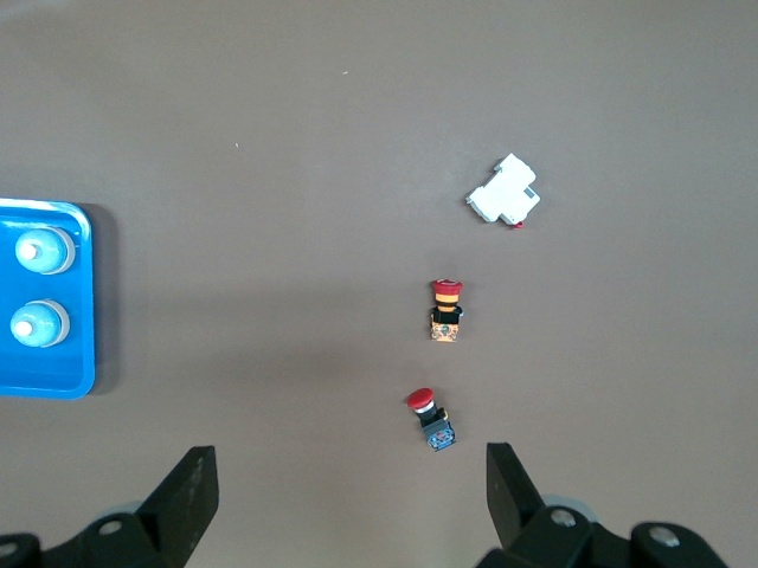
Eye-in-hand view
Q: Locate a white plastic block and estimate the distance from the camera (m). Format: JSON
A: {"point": [506, 192], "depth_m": 0.560}
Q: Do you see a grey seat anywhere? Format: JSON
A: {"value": false}
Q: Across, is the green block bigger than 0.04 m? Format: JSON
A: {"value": null}
